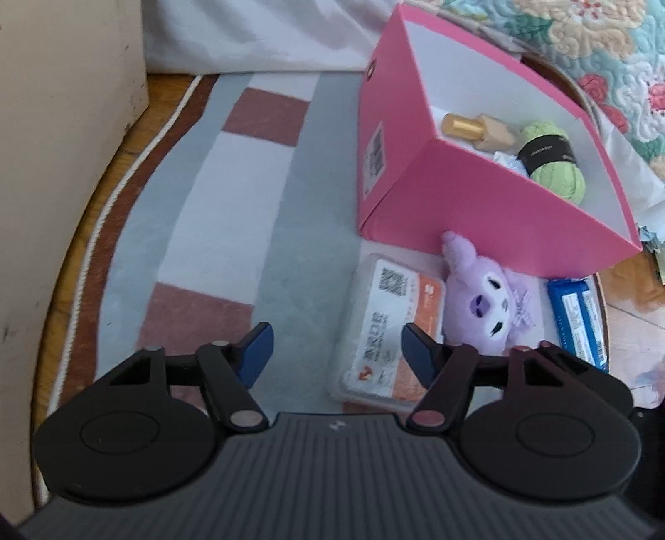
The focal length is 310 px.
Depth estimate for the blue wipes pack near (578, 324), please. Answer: Around 25.0 centimetres
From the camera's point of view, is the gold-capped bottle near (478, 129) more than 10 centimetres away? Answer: Yes
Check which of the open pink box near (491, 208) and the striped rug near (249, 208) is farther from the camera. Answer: The striped rug
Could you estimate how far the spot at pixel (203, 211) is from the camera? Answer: Around 20.0 centimetres
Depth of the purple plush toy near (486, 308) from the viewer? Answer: Around 19.5 centimetres
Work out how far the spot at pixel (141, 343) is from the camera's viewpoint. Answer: Around 15.3 centimetres
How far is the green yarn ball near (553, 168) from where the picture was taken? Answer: Around 27.2 centimetres
